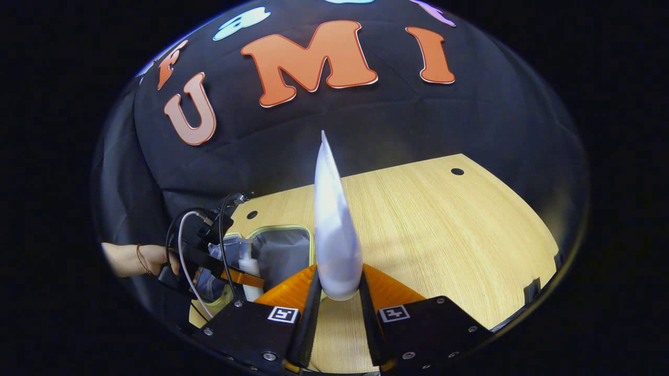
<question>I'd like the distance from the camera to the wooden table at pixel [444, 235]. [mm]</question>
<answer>Looks like 357 millimeters.</answer>
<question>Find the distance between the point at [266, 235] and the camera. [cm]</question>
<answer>45.9 centimeters, roughly.</answer>
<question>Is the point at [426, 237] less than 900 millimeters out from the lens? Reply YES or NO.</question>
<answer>YES</answer>
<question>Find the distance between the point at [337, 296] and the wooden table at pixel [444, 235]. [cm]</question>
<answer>My estimate is 37.5 centimeters.</answer>
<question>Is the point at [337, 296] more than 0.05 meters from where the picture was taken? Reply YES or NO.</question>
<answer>YES</answer>
